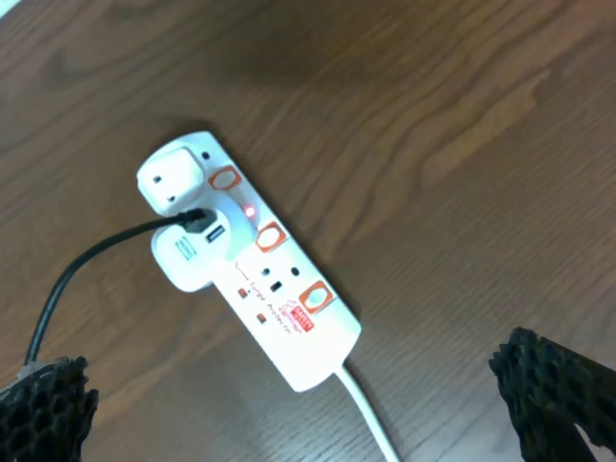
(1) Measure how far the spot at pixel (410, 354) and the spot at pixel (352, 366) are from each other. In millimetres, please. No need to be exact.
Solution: 43 millimeters or so.
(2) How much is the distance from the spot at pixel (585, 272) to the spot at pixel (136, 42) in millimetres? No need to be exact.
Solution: About 394 millimeters, straight-line.
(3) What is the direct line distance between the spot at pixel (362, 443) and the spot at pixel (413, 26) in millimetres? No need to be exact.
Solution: About 320 millimeters, straight-line.
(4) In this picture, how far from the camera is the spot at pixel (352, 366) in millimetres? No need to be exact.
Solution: 316 millimeters from the camera.
